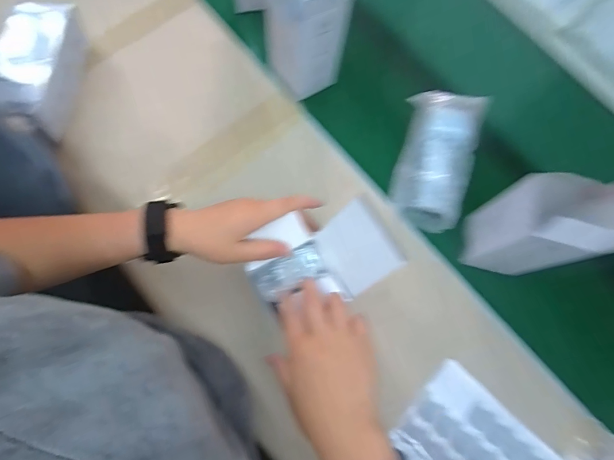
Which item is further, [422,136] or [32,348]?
[422,136]

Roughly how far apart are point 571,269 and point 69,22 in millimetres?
898

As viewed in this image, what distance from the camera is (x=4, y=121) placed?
0.422 meters

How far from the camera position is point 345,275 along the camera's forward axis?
376 millimetres

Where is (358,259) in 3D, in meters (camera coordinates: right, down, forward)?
(0.049, 0.028, 0.377)

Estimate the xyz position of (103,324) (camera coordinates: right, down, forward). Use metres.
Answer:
(-0.115, 0.054, 0.224)

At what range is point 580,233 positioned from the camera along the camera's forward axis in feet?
1.289

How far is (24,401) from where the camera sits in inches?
6.95

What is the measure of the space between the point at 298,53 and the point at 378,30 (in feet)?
1.413

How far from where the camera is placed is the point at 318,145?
57.5 centimetres

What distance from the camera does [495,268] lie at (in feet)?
1.733

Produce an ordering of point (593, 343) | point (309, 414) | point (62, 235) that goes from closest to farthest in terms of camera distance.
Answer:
point (309, 414) → point (62, 235) → point (593, 343)

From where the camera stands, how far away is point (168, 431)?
0.213 m

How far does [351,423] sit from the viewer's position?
0.280m

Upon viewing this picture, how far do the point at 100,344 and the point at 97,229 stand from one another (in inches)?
6.41

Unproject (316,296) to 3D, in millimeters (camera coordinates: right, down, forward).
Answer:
(9, 58, 345)

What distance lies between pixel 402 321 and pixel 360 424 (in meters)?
0.268

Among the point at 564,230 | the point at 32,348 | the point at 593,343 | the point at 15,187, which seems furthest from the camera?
the point at 593,343

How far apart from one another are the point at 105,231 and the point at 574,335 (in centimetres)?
71.6

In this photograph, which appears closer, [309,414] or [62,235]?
[309,414]

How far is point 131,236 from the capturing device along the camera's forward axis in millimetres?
355

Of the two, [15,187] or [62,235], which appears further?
[15,187]
